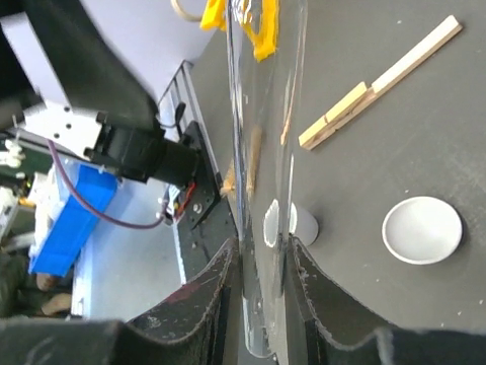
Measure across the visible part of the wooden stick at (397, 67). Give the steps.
Physical size ≈ 17.3 cm
Edges: (302, 145), (456, 20)
Size in the image = sqrt((456 - 302)^2 + (145 - 20)^2) = 198 px
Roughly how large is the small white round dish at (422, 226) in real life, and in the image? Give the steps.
Physical size ≈ 5.3 cm
Edges: (382, 230), (462, 230)
Size in the image = 462 - 382 = 80 px
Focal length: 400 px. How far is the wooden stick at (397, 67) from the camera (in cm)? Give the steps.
Depth = focal length * physical size / size in the image = 400 * 17.3 / 198 = 34.9 cm
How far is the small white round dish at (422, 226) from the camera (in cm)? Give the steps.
Depth = focal length * physical size / size in the image = 400 * 5.3 / 80 = 26.5 cm
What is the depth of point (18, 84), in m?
0.218
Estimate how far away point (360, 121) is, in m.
0.372
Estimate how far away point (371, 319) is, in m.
0.075
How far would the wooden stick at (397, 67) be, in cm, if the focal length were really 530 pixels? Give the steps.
Depth = focal length * physical size / size in the image = 530 * 17.3 / 198 = 46.3 cm
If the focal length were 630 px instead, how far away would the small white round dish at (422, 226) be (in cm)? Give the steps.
Depth = focal length * physical size / size in the image = 630 * 5.3 / 80 = 41.7 cm
